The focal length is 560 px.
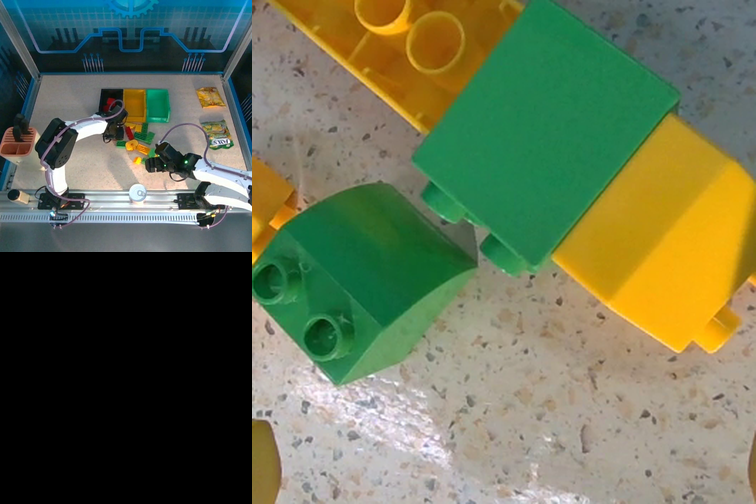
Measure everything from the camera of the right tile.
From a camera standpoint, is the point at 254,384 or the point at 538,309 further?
the point at 254,384

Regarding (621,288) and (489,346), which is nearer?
(621,288)

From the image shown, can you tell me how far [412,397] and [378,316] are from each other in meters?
0.037

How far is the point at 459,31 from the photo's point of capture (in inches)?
4.45

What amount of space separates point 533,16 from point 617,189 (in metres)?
0.034

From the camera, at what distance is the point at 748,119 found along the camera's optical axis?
0.116 meters

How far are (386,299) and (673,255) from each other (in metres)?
0.055

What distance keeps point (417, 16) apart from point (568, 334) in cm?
7.7

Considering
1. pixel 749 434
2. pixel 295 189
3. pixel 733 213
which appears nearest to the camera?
pixel 733 213

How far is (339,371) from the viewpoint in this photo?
10.9 cm

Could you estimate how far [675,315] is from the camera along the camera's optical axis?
0.099m

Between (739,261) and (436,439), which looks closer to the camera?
(739,261)

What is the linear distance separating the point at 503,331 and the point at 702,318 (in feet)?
0.153

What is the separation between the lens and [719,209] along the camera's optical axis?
0.300 ft

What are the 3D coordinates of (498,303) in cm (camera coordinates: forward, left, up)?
(13.1, 0.1, -1.2)

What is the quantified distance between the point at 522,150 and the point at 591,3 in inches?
2.01

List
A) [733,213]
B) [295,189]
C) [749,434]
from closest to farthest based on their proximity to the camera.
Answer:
1. [733,213]
2. [749,434]
3. [295,189]

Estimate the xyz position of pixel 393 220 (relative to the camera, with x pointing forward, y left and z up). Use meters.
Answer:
(0.123, 0.024, 0.007)

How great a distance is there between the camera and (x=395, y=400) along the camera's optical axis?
0.453 ft

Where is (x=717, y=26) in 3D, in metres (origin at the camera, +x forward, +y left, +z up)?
(0.118, -0.046, 0.048)

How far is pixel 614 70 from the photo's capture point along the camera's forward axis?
0.093m

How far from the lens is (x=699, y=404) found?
0.119 meters

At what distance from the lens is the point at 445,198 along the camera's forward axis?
10.4 cm
